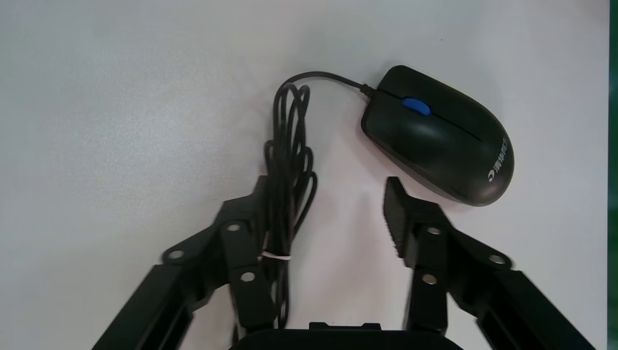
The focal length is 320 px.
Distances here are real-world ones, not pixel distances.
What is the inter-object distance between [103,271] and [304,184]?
0.371ft

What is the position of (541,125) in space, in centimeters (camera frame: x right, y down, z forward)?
(17.1, -3.9, 23.4)

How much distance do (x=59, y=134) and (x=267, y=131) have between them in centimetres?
10.6

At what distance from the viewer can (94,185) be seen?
0.532ft

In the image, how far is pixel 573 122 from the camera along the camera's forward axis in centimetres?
24.3

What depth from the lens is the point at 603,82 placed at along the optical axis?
253 millimetres

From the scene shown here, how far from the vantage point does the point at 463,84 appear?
0.723ft

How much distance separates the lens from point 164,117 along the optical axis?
17.3 centimetres

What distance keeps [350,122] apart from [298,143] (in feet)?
0.123

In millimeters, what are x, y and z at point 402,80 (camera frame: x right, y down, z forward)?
(54, -58, 187)

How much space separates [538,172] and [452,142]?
0.333ft

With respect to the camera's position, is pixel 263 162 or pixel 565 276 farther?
pixel 565 276

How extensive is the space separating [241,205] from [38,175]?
4.37 inches

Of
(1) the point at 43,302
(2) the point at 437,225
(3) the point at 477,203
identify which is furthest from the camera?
(3) the point at 477,203

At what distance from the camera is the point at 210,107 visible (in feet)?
0.586

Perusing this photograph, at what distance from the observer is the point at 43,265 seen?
15.4 centimetres

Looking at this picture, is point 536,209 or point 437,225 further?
point 536,209

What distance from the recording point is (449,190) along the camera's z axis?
0.191 m

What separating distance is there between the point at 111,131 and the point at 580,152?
321mm

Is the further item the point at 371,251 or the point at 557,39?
the point at 557,39

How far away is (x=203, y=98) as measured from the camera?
17.8 cm

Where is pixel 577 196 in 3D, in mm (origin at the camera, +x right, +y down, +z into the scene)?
(202, 14, 238)

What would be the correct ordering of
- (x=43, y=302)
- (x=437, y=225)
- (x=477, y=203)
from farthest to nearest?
1. (x=477, y=203)
2. (x=43, y=302)
3. (x=437, y=225)
